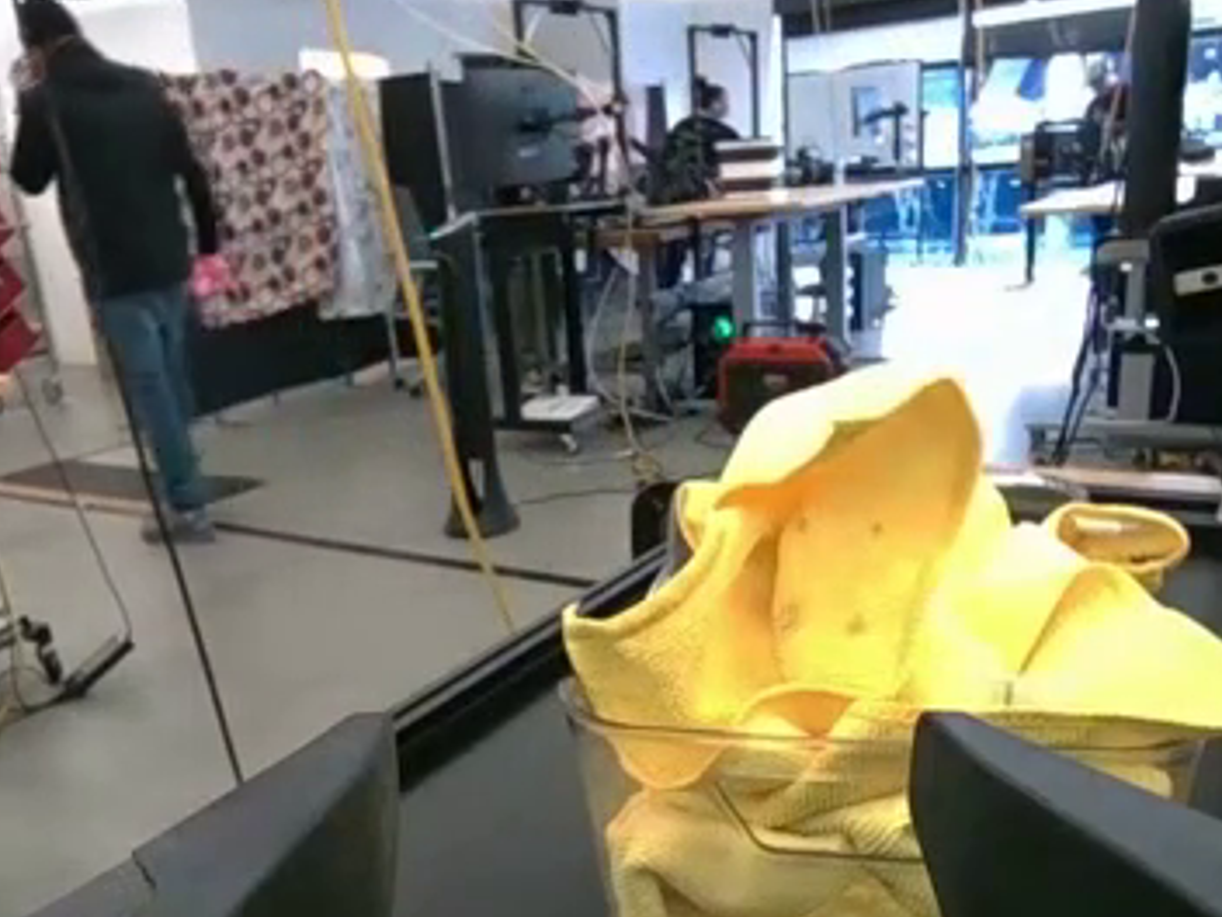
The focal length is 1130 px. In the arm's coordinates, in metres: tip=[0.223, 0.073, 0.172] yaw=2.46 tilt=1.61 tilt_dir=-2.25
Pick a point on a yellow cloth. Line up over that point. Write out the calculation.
Yellow cloth: at (869, 606)
Going straight down, the gripper lands: below the picture
Gap right in the picture ~ 0.065 m
Gap up in the picture ~ 0.177 m
Picture right, in the arm's axes = (cos(yaw), sin(yaw)) = (cos(2.46), sin(2.46)) = (-0.777, 0.630)
Picture up, in the arm's axes = (-sin(yaw), cos(yaw)) = (-0.630, -0.777)
Move = gap right * picture right + gap up * picture up = 0.065 * (-0.777, 0.630) + 0.177 * (-0.630, -0.777) = (-0.162, -0.097) m
Goal = tip + move = (0.223, 0.073) + (-0.162, -0.097) = (0.061, -0.024) m
Distance to move = sqrt((-0.162)**2 + (-0.097)**2) = 0.189 m
Already lined up (within 0.02 m)? 0.189 >= 0.02, so no
